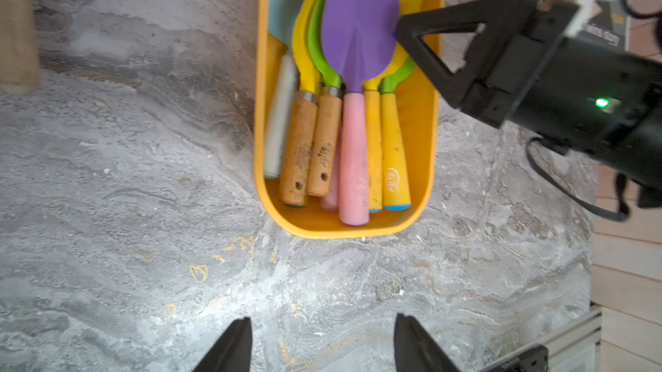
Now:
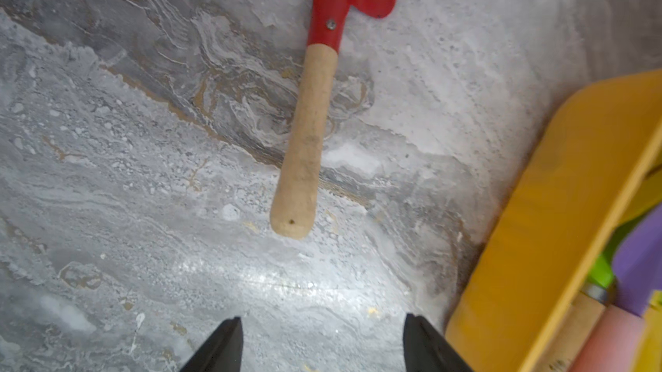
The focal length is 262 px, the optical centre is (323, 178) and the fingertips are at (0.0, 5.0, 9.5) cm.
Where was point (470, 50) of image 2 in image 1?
out of view
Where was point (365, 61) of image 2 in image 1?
out of view
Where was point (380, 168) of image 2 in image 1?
[131, 49]
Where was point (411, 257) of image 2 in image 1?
[198, 122]
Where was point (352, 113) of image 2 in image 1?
[80, 5]
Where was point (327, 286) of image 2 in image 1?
[125, 168]
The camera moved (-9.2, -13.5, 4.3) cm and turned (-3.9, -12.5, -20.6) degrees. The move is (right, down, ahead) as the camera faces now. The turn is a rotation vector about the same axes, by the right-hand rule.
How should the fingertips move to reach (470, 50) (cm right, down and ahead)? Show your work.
Match in image 1: out of view, so can't triangulate
Depth by eye ≈ 15.9 cm
Right of the camera ≈ 9.0 cm
Down from the camera ≈ -7.3 cm
Offset = (right, down, depth) − fingertips = (9.0, -7.3, 15.9) − (0.0, 5.0, 9.5) = (9.0, -12.3, 6.4) cm
If I closed now, would that point be between the fingertips? no
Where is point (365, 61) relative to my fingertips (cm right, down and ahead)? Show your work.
Match in image 1: out of view, so can't triangulate
Depth by eye ≈ 15.1 cm
Right of the camera ≈ 2.5 cm
Down from the camera ≈ -6.4 cm
Offset = (right, down, depth) − fingertips = (2.5, -6.4, 15.1) − (0.0, 5.0, 9.5) = (2.5, -11.4, 5.6) cm
If I closed now, would that point be between the fingertips? no
